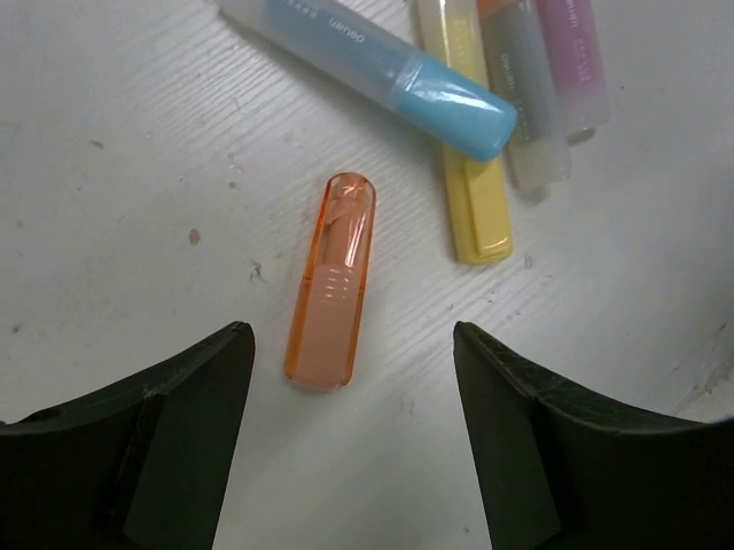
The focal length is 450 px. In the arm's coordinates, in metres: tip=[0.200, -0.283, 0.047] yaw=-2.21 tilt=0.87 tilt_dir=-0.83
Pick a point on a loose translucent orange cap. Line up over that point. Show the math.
Loose translucent orange cap: at (333, 281)
Spot straight below the gripper: (340, 320)
Error right in the image ≈ -0.004 m
Error up in the image ≈ 0.015 m
Image right, in the arm's axes = (cos(yaw), sin(yaw)) = (cos(-2.21), sin(-2.21)) = (-0.597, -0.803)
Image up, in the arm's axes = (-sin(yaw), cos(yaw)) = (0.803, -0.597)
Move = error right · image right + error up · image up = -0.004 · (-0.597, -0.803) + 0.015 · (0.803, -0.597) = (0.014, -0.006) m
Goal = tip + move = (0.200, -0.283) + (0.014, -0.006) = (0.214, -0.289) m
Distance to move = √(0.014² + (-0.006)²) = 0.015 m
Lined up to begin with (within 0.02 m)? 0.015 < 0.02, so yes
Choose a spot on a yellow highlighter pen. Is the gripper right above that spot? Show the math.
Yellow highlighter pen: at (473, 183)
Spot straight below the gripper: (340, 320)
Error right in the image ≈ 0.053 m
Error up in the image ≈ 0.053 m
Image right, in the arm's axes = (cos(yaw), sin(yaw)) = (cos(-2.21), sin(-2.21)) = (-0.597, -0.803)
Image up, in the arm's axes = (-sin(yaw), cos(yaw)) = (0.803, -0.597)
Move = error right · image right + error up · image up = 0.053 · (-0.597, -0.803) + 0.053 · (0.803, -0.597) = (0.011, -0.074) m
Goal = tip + move = (0.200, -0.283) + (0.011, -0.074) = (0.211, -0.357) m
Distance to move = √(0.011² + (-0.074)²) = 0.075 m
Lined up (within 0.02 m)? 0.075 ≥ 0.02, so no
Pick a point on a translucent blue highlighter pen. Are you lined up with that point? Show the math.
Translucent blue highlighter pen: at (379, 63)
Spot straight below the gripper: (340, 320)
Error right in the image ≈ 0.012 m
Error up in the image ≈ 0.093 m
Image right, in the arm's axes = (cos(yaw), sin(yaw)) = (cos(-2.21), sin(-2.21)) = (-0.597, -0.803)
Image up, in the arm's axes = (-sin(yaw), cos(yaw)) = (0.803, -0.597)
Move = error right · image right + error up · image up = 0.012 · (-0.597, -0.803) + 0.093 · (0.803, -0.597) = (0.068, -0.065) m
Goal = tip + move = (0.200, -0.283) + (0.068, -0.065) = (0.268, -0.348) m
Distance to move = √(0.068² + (-0.065)²) = 0.094 m
Lined up (within 0.02 m)? 0.094 ≥ 0.02, so no
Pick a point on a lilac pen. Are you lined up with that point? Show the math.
Lilac pen: at (571, 57)
Spot straight below the gripper: (340, 320)
Error right in the image ≈ 0.098 m
Error up in the image ≈ 0.108 m
Image right, in the arm's axes = (cos(yaw), sin(yaw)) = (cos(-2.21), sin(-2.21)) = (-0.597, -0.803)
Image up, in the arm's axes = (-sin(yaw), cos(yaw)) = (0.803, -0.597)
Move = error right · image right + error up · image up = 0.098 · (-0.597, -0.803) + 0.108 · (0.803, -0.597) = (0.028, -0.143) m
Goal = tip + move = (0.200, -0.283) + (0.028, -0.143) = (0.228, -0.426) m
Distance to move = √(0.028² + (-0.143)²) = 0.146 m
Lined up (within 0.02 m)? 0.146 ≥ 0.02, so no
